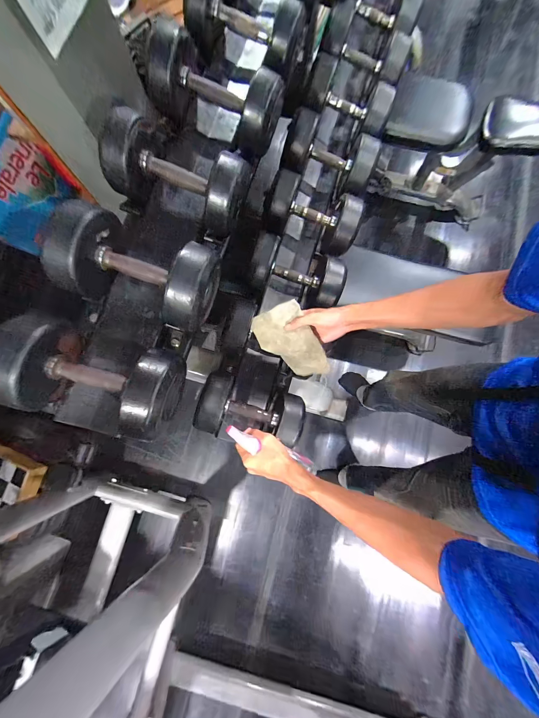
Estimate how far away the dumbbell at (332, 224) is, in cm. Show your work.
Edge pixels: (267, 196), (357, 232)
Actual size ≈ 30.0 cm
Apparent size = √((357 − 267)² + (232 − 196)²) = 97 px
Focal length ≈ 270 px
Distance from the camera = focal length × actual size ÷ apparent size = 270 × 30.0 ÷ 97 = 83.5 cm
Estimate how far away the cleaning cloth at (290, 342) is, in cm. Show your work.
Edge pixels: (281, 303), (321, 374)
Actual size ≈ 17.4 cm
Apparent size = √((321 − 281)² + (374 − 303)²) = 81 px
Distance from the camera = focal length × actual size ÷ apparent size = 270 × 17.4 ÷ 81 = 58.0 cm
